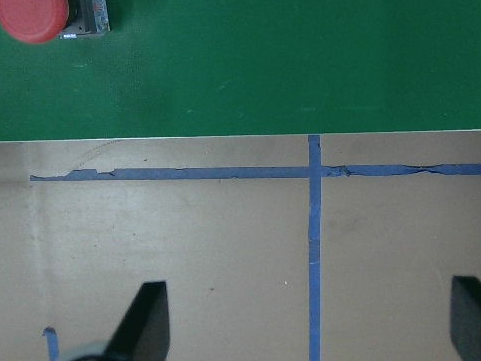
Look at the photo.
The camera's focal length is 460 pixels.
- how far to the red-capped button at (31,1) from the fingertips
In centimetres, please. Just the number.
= 20.9
